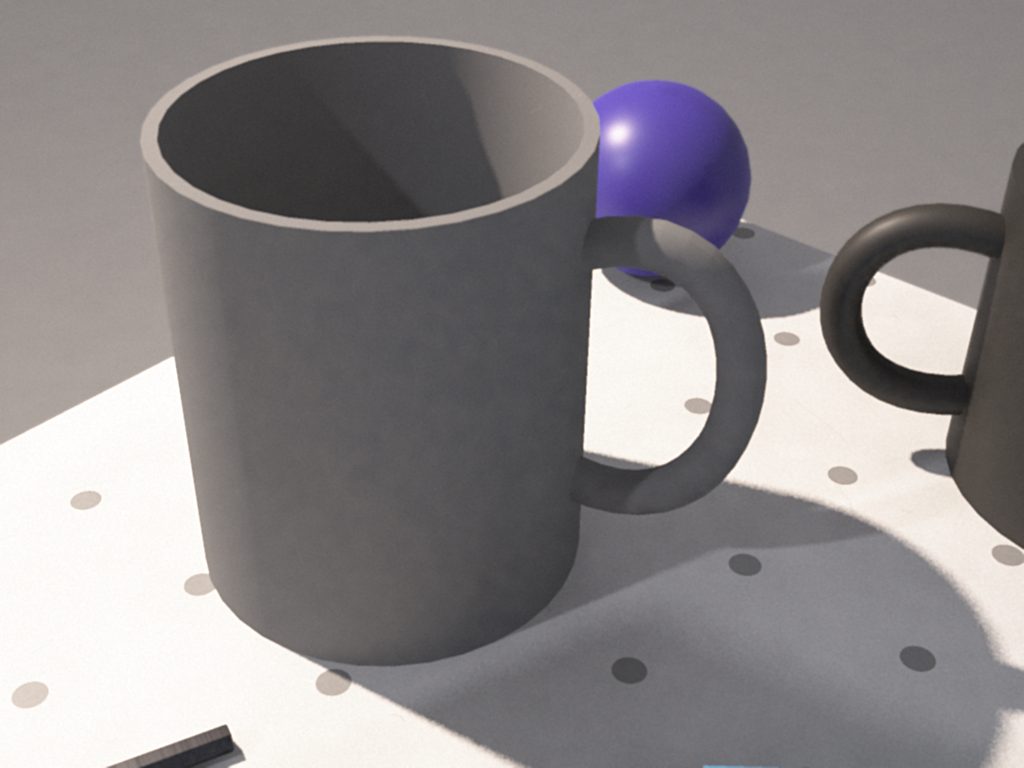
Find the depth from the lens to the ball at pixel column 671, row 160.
379 mm
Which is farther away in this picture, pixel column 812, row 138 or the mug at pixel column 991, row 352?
Pixel column 812, row 138
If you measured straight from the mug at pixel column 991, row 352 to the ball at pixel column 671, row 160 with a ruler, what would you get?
106 mm
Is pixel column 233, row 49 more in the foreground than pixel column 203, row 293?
No
